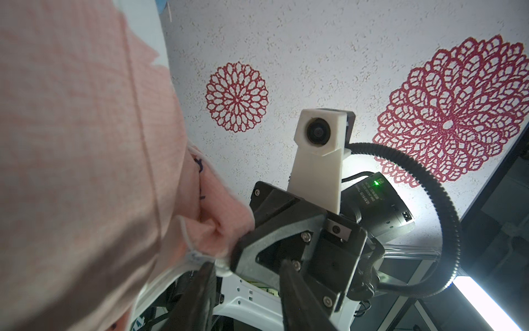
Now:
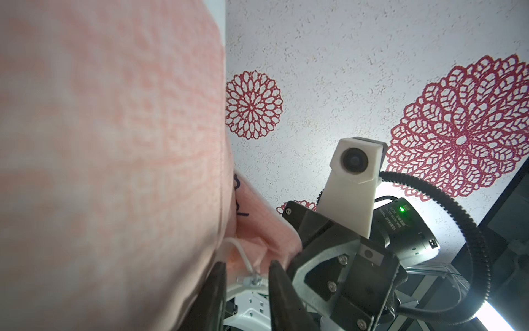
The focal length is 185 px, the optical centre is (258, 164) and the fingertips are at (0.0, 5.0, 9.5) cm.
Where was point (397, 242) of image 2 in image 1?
[371, 217]
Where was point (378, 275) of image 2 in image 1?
[344, 250]
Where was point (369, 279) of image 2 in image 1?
[336, 255]
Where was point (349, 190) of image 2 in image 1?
[314, 165]
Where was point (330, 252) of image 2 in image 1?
[288, 229]
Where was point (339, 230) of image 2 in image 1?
[303, 207]
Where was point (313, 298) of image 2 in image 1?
[273, 278]
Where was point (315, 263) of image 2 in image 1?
[270, 241]
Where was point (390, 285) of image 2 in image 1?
[356, 259]
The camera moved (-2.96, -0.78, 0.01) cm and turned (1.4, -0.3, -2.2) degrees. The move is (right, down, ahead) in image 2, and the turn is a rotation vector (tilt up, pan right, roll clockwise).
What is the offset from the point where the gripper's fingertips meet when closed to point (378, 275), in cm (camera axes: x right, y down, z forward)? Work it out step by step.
Match in image 1: (344, 250)
Lens distortion: small
Without the rotation = (344, 250) rotated by (-1.4, 0.3, 2.2) degrees = (343, 259)
Shift in x = 343 - 378 = -35 px
Pixels from centre = 343 - 258 = 85 px
Depth = (focal length * move right - pixels from centre * move ahead) / shift = (185 * (-2.96) - 85 * 0.01) / (-35) = (-547.6 - 0.85) / (-35) = -548.45 / (-35) = 15.7 cm
Right of the camera ~ 10.2 cm
Down from the camera ~ 8.9 cm
From the fingertips = (right, down, depth) - fingertips = (10.2, 8.9, 15.7) - (0.0, 5.0, 9.5) = (10.2, 3.9, 6.2) cm
Is that point where the fingertips would close? no
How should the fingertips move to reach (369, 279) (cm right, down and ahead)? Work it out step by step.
Match in image 1: (336, 255)
Lens distortion: small
Without the rotation = (336, 255) rotated by (-1.4, 0.3, 2.2) degrees = (334, 264)
Shift in x = 334 - 369 = -35 px
Pixels from centre = 334 - 258 = 76 px
Depth = (focal length * move right - pixels from centre * move ahead) / shift = (185 * (-2.96) - 76 * 0.01) / (-35) = (-547.6 - 0.76) / (-35) = -548.36 / (-35) = 15.7 cm
Right of the camera ~ 9.5 cm
Down from the camera ~ 9.2 cm
From the fingertips = (right, down, depth) - fingertips = (9.5, 9.2, 15.7) - (0.0, 5.0, 9.5) = (9.5, 4.2, 6.2) cm
Is that point where the fingertips would close? no
